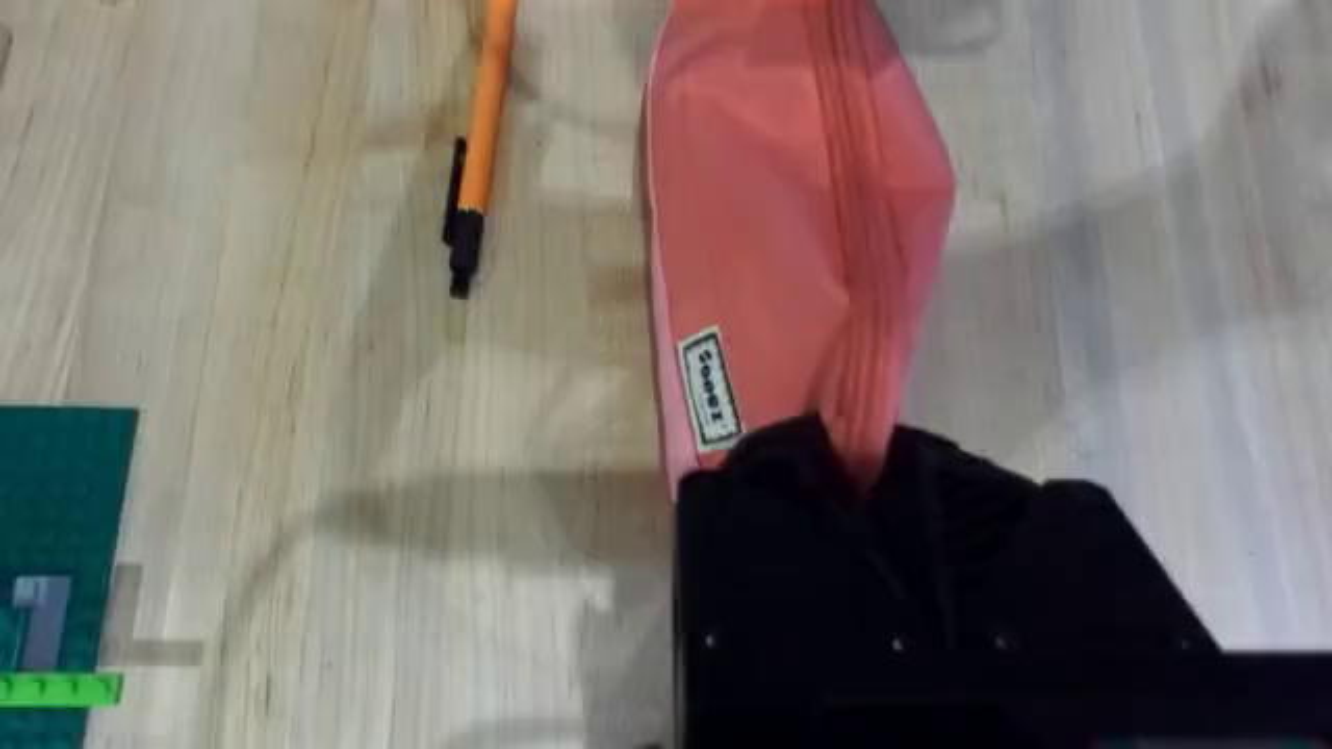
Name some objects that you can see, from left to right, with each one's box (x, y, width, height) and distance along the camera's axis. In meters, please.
green lego baseplate: [0, 406, 137, 343], 0.256 m
lime green lego brick: [0, 674, 123, 35], 0.194 m
orange pen: [443, 0, 73, 298], 0.286 m

